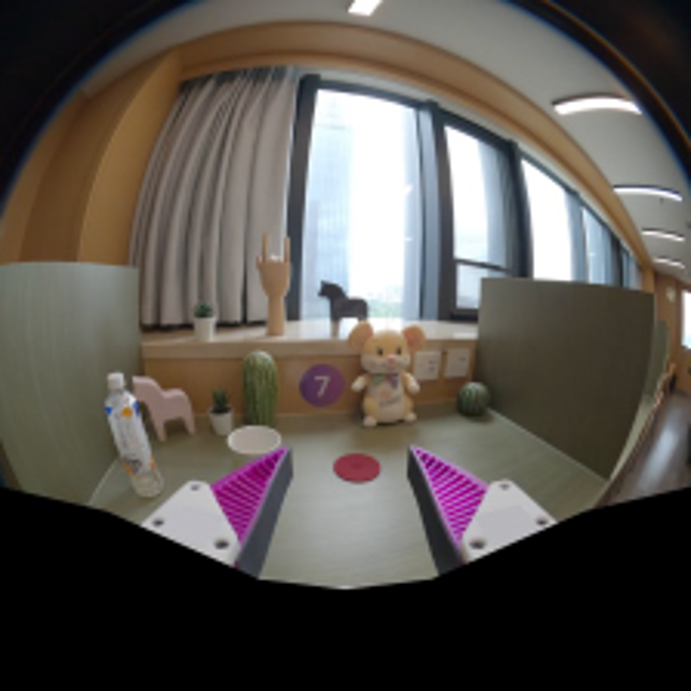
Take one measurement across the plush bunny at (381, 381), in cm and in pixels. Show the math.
Actual size ≈ 22.7 cm
Opposite edges: (376, 422), (388, 330)
Size in pixels = √((388 − 376)² + (422 − 330)²) = 93 px
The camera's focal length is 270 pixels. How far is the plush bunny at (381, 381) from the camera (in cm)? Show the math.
Depth = focal length × actual size / size in pixels = 270 × 22.7 / 93 = 65.9 cm
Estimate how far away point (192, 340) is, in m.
0.625
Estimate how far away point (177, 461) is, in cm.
43.3
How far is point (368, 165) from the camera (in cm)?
118.8
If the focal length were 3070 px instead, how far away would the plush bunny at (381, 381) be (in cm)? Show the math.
Depth = focal length × actual size / size in pixels = 3070 × 22.7 / 93 = 749.3 cm
